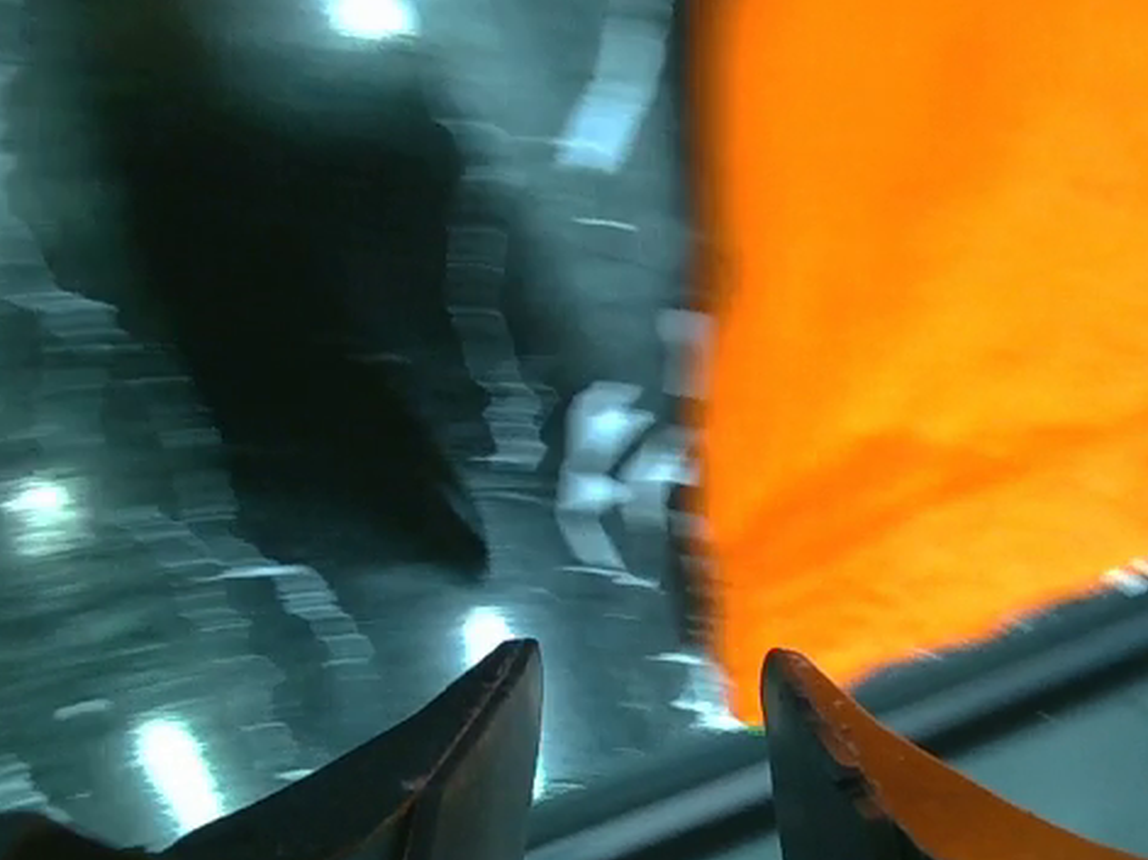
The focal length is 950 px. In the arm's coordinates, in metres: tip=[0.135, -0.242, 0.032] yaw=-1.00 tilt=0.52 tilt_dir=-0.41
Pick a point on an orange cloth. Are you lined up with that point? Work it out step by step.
Orange cloth: pixel (1068, 225)
Going straight down, the gripper lands at: (596, 586)
Offset right in the image ≈ 0.085 m
Offset up in the image ≈ 0.056 m
Image right, in the arm's axes = (cos(yaw), sin(yaw)) = (cos(-1.00), sin(-1.00)) = (0.540, -0.841)
Image up, in the arm's axes = (-sin(yaw), cos(yaw)) = (0.841, 0.540)
Move = offset right · image right + offset up · image up = 0.085 · (0.540, -0.841) + 0.056 · (0.841, 0.540) = (0.093, -0.041) m
Target = tip + move = (0.135, -0.242) + (0.093, -0.041) = (0.228, -0.283) m
Length of the move = √(0.093² + (-0.041)²) = 0.102 m
Lined up (within 0.02 m)? 0.102 ≥ 0.02, so no
